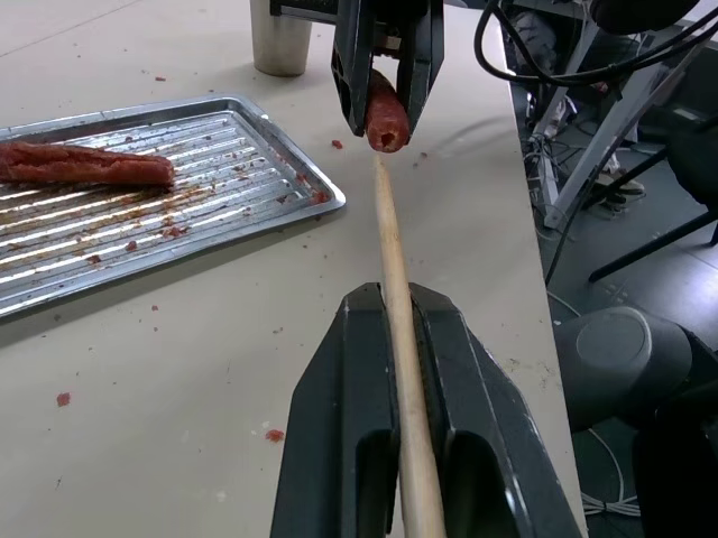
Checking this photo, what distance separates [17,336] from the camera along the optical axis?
0.172 m

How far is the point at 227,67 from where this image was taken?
39.4cm

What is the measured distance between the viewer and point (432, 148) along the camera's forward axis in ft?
1.115

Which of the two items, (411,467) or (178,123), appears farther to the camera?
(178,123)

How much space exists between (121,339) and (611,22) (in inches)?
14.12

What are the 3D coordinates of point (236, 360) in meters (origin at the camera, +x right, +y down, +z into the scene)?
(-0.050, 0.036, 0.180)

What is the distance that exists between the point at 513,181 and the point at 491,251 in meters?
0.091

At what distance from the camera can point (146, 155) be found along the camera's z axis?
270mm

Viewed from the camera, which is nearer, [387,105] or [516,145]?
[387,105]

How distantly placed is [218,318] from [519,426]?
0.156 m

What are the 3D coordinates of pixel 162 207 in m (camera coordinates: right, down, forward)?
(-0.106, -0.034, 0.238)

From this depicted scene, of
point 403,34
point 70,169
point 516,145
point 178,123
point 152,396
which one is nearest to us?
point 152,396

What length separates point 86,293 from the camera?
0.190 m

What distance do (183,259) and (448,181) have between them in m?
0.186

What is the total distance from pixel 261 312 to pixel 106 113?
0.633 feet

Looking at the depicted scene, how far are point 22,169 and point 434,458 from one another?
10.36 inches

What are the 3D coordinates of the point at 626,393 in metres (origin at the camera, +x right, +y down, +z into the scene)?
(0.219, 0.101, 0.356)

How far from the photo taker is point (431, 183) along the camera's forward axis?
30.3 centimetres

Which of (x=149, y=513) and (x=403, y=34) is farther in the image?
(x=403, y=34)

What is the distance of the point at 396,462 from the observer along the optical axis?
0.199ft

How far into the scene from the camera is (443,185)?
0.304 metres

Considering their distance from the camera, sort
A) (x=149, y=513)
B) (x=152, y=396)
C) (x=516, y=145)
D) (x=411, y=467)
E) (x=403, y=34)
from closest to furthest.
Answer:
(x=411, y=467) < (x=149, y=513) < (x=152, y=396) < (x=403, y=34) < (x=516, y=145)

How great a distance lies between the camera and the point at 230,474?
0.481 feet
